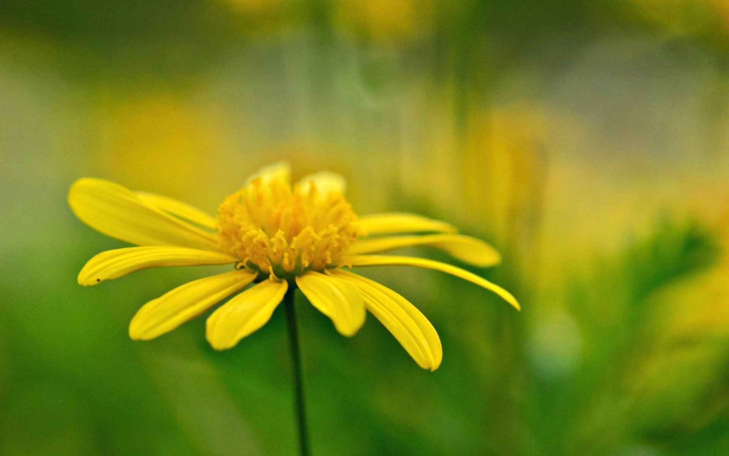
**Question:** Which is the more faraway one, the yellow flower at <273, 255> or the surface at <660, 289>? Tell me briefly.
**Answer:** The surface at <660, 289> is the more distant one.

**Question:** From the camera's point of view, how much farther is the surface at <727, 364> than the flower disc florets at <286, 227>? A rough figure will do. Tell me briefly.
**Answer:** Close to 3 cm.

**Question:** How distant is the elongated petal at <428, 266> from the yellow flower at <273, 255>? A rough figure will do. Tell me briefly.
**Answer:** Roughly 2 cm.

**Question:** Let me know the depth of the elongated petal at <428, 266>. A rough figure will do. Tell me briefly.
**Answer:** Roughly 10 cm.

